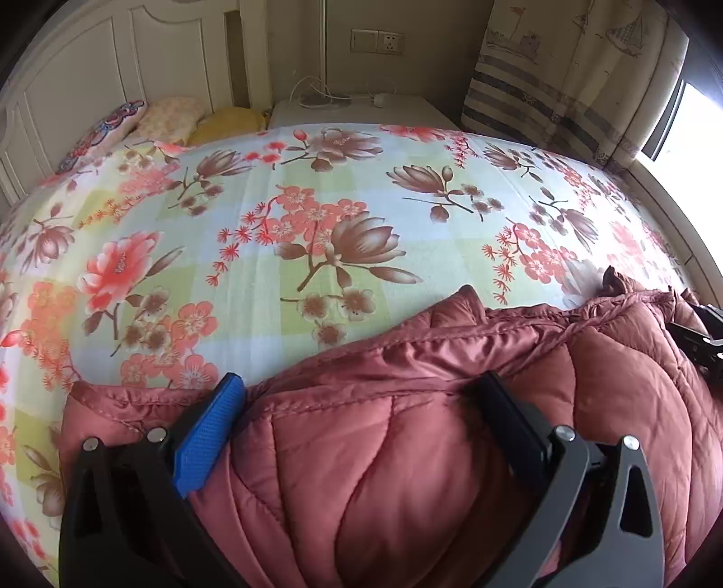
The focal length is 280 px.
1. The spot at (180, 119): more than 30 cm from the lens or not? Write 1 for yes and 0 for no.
1
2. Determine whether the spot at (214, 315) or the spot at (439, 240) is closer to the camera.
the spot at (214, 315)
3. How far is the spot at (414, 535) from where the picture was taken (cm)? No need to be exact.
7 cm
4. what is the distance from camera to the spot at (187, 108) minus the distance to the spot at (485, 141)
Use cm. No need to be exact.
27 cm
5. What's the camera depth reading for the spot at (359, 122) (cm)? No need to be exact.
58 cm
